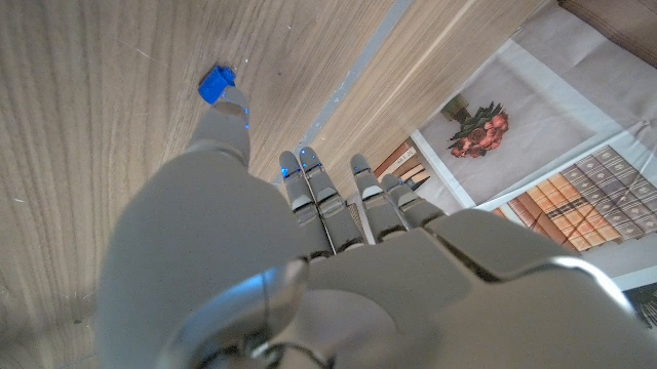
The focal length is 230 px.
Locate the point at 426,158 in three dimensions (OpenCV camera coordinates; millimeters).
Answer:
(206, -59, 457)

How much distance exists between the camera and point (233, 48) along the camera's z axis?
0.171 m

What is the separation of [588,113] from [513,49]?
134mm

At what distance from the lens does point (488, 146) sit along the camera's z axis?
1.276ft

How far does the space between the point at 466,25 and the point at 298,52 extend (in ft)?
0.768

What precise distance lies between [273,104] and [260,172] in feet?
0.344

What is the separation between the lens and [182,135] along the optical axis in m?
0.206

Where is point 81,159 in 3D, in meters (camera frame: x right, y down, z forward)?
(-0.188, -0.022, 0.178)

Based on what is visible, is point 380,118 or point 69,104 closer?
point 69,104

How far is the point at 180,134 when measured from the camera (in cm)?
20.4

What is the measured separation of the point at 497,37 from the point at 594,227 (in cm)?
28.4

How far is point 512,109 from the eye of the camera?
0.365 metres

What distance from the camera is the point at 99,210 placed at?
0.224 meters

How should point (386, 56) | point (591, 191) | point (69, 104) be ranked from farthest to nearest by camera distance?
point (591, 191)
point (386, 56)
point (69, 104)

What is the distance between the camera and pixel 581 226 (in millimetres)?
322

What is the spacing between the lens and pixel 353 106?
11.88 inches

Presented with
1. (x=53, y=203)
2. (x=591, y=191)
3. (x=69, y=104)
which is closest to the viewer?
(x=69, y=104)

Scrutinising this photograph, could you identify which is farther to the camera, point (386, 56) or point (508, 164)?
point (508, 164)

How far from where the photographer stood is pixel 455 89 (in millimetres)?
414

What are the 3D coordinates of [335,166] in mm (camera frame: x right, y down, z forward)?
(21, -39, 413)

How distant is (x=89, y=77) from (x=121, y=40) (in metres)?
0.031

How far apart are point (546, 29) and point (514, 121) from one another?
4.84 inches
